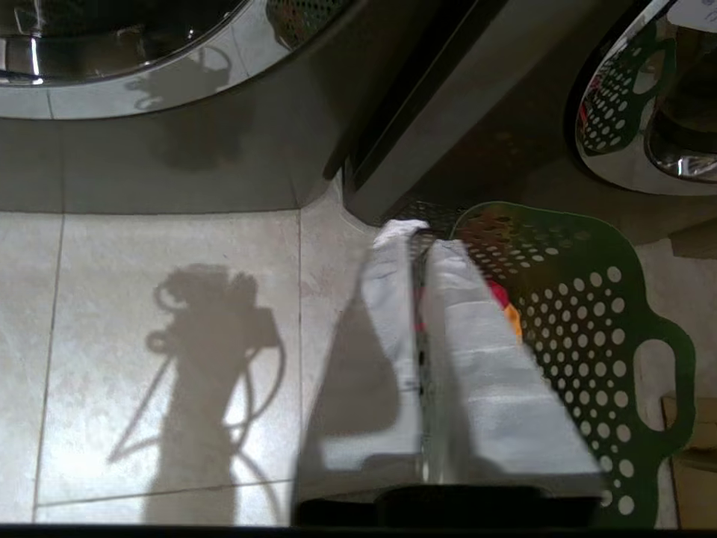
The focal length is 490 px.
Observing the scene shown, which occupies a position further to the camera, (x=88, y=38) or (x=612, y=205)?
(x=612, y=205)

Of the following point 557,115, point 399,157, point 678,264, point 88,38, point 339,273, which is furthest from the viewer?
point 678,264

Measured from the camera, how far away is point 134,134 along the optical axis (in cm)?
48.2

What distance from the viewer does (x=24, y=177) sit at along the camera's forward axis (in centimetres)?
55.3

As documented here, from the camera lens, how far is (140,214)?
28.21 inches

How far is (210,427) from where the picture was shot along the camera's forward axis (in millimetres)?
679

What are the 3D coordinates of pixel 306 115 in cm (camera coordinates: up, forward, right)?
(15.4, 48.9, -5.2)

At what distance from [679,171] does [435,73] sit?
32.0cm

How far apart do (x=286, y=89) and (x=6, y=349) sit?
506 millimetres

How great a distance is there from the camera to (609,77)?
398mm

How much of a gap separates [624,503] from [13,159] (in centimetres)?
76.1

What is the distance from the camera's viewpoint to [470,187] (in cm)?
64.7

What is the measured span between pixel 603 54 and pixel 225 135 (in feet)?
1.168

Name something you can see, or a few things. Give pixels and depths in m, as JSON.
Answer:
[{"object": "dark green perforated laundry basket", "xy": [589, 314], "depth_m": 0.637}]

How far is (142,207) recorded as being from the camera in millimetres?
670

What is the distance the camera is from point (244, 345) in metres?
0.718

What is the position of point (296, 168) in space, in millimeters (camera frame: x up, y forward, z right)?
(126, 613, -78)

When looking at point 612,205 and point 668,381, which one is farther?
point 668,381
